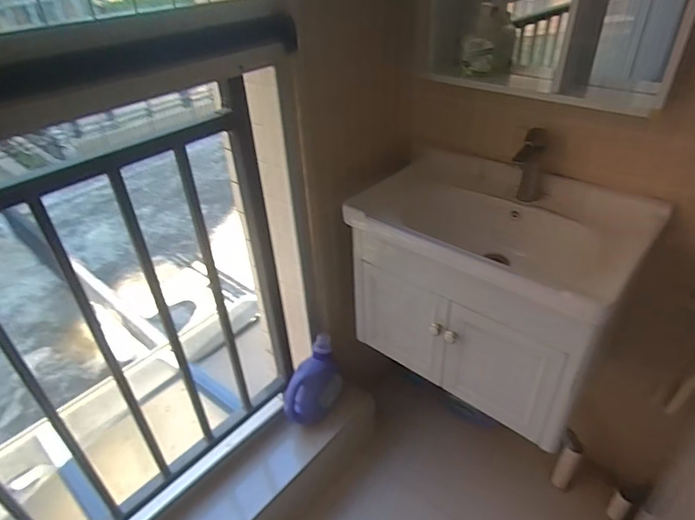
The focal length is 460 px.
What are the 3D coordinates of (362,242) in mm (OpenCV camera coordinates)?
(38, -44, 1143)

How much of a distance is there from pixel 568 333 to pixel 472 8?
2.640 feet

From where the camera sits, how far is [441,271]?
0.979 m

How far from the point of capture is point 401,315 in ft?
3.792

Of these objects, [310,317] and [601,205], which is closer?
[601,205]

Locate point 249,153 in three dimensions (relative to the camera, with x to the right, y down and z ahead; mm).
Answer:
(-207, -227, 973)

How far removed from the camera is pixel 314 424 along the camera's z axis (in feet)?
4.521

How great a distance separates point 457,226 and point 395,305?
0.256 meters

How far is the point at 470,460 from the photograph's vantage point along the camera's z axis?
4.983ft

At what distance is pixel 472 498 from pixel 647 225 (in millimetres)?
1022

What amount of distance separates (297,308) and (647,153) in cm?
93.7

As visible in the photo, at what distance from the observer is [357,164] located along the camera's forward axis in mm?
1184

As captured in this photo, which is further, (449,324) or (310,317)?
(310,317)

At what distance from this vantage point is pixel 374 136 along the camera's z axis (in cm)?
120.7

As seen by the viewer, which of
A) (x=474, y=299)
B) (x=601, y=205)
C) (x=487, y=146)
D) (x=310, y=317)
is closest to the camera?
(x=474, y=299)

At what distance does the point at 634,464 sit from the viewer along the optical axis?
1.273 m

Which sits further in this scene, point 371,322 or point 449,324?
point 371,322

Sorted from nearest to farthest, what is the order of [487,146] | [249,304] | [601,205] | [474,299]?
1. [474,299]
2. [601,205]
3. [487,146]
4. [249,304]

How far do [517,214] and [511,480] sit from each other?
2.931ft

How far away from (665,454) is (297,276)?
3.549 ft

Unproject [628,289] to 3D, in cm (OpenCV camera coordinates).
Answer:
(67.1, 7.0, 109.2)

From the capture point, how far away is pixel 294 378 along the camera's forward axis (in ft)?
4.284

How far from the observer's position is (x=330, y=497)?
5.036 ft
